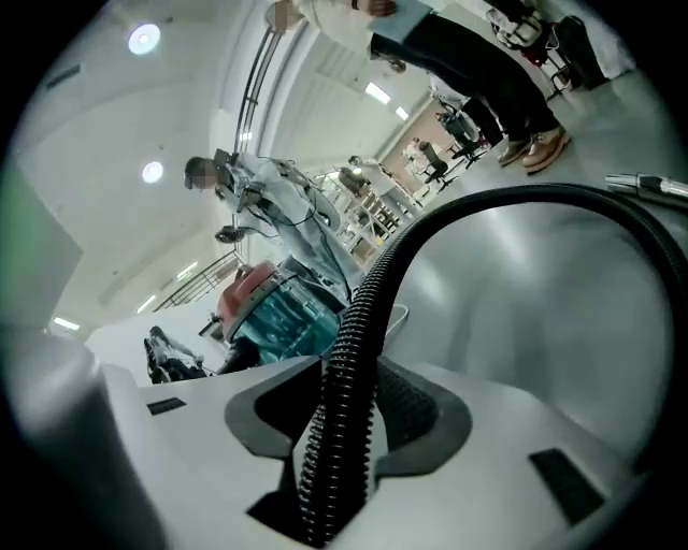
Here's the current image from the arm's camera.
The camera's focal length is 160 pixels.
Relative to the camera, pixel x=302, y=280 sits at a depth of 0.530 m.
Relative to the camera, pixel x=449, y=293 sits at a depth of 0.356 m.
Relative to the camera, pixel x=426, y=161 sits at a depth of 3.064 m.
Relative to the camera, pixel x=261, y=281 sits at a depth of 0.435 m.
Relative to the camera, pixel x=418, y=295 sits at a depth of 0.467 m.
